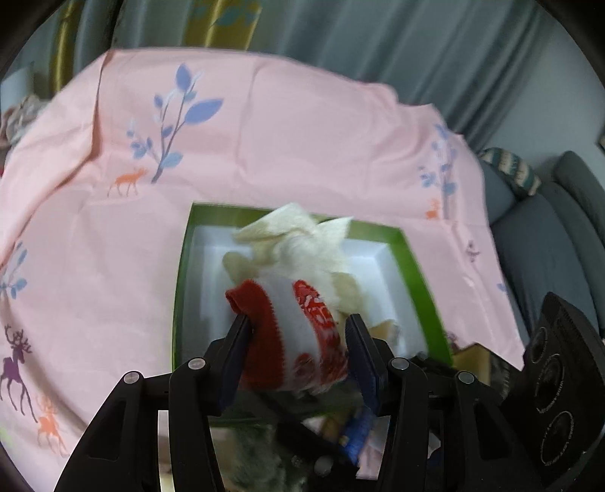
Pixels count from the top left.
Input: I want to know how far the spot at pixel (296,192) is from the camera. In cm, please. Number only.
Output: 39.4
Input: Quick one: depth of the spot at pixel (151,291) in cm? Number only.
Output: 21.6
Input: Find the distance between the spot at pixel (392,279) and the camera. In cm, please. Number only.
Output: 32.1
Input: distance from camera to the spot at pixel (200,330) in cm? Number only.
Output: 21.5
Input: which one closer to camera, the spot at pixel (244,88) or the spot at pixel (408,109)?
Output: spot at pixel (244,88)
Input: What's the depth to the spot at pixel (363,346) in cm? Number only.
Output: 9.3
